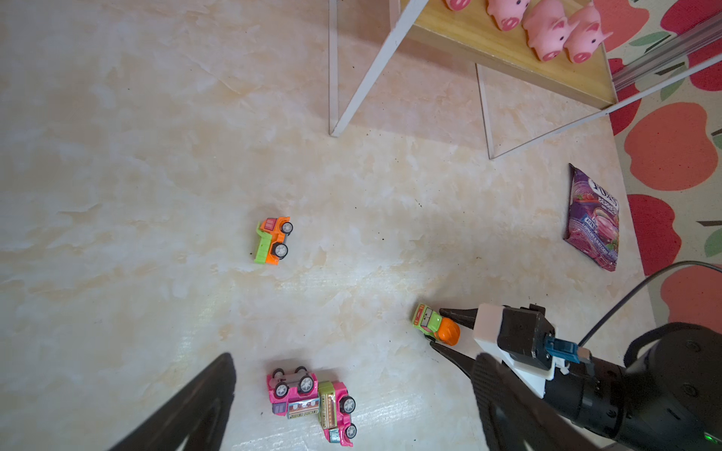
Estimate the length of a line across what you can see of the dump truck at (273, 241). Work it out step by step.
Actual size: about 4.3 cm
Edge pixels: (272, 264), (275, 218)
Apparent size = sqrt((275 - 272)^2 + (264 - 218)^2) = 46 px
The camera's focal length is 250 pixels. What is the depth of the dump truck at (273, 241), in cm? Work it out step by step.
Distance from the camera = focal length * actual size / apparent size = 250 * 4.3 / 46 = 23.4 cm
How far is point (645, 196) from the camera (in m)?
0.61
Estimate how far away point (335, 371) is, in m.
0.28
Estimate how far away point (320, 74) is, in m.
0.34
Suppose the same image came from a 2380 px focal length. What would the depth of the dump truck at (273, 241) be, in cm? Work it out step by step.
Distance from the camera = focal length * actual size / apparent size = 2380 * 4.3 / 46 = 222.5 cm
